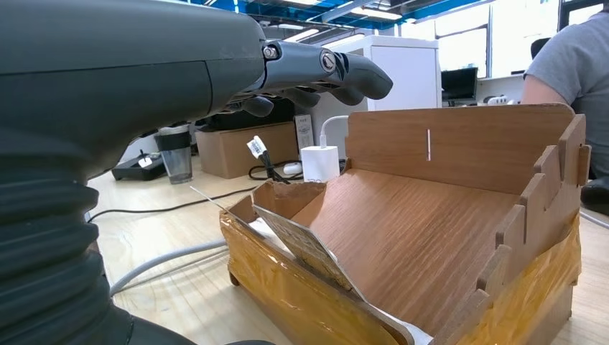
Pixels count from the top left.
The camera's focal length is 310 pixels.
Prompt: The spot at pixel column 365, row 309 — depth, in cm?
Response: Around 12.0 centimeters.

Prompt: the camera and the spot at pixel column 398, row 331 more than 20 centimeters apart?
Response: no

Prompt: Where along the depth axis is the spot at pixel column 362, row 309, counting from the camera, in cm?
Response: About 12.1 centimeters.

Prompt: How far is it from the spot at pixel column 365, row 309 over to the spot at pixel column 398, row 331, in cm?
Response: That's roughly 1.5 centimeters.

